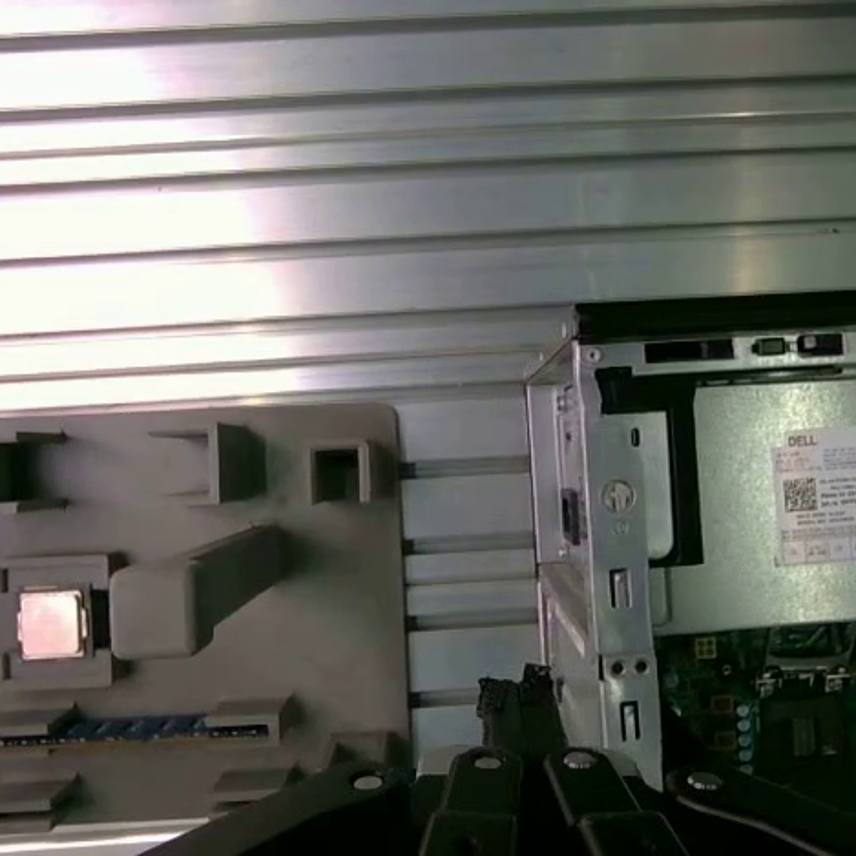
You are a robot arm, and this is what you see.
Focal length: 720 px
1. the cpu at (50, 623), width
approximately 3.4 centimetres
